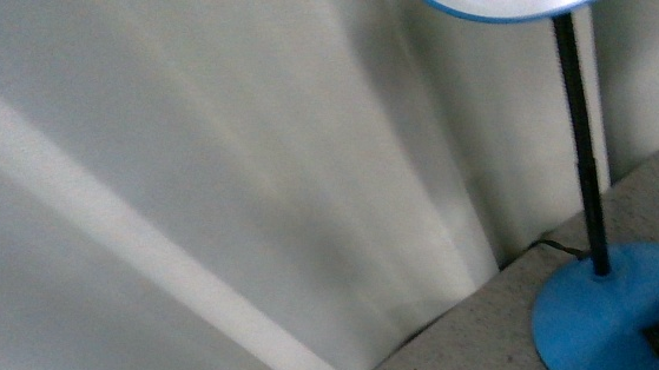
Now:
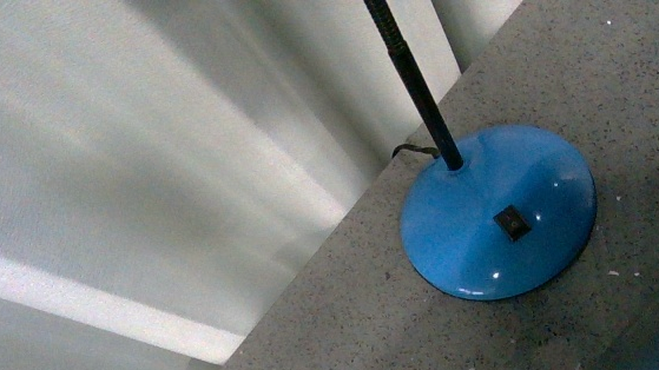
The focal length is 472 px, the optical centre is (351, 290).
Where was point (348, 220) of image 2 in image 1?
[476, 298]
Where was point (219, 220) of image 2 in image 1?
[365, 273]
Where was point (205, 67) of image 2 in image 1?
[406, 145]
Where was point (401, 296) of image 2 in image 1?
out of view
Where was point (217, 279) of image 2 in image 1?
[348, 325]
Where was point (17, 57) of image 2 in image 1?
[268, 112]
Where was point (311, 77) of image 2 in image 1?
[478, 165]
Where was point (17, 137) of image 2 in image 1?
[243, 172]
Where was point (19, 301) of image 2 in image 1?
[196, 306]
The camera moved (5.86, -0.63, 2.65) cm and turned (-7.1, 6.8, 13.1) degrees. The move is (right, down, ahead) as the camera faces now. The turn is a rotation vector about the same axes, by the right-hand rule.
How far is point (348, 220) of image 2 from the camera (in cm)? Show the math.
In image 1: (476, 298)
Lens distortion: small
Corrected for the turn = (476, 298) rotated by (7.1, -6.8, -13.1) degrees = (411, 218)
Parallax in x = 411 - 348 = 63 px
Pixels from centre = 411 - 351 = 60 px
Depth = (focal length * move right - pixels from centre * move ahead) / parallax = (472 * 5.86 - 60 * 2.65) / 63 = (2765.92 - 159) / 63 = 2606.92 / 63 = 41.4 cm
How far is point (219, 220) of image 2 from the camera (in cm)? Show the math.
In image 1: (365, 273)
Lens distortion: small
Corrected for the turn = (365, 273) rotated by (7.1, -6.8, -13.1) degrees = (298, 218)
Parallax in x = 298 - 219 = 79 px
Pixels from centre = 298 - 351 = -53 px
Depth = (focal length * move right - pixels from centre * move ahead) / parallax = (472 * 5.86 - (-53) * 2.65) / 79 = (2765.92 - (-140.45)) / 79 = 2906.37 / 79 = 36.8 cm
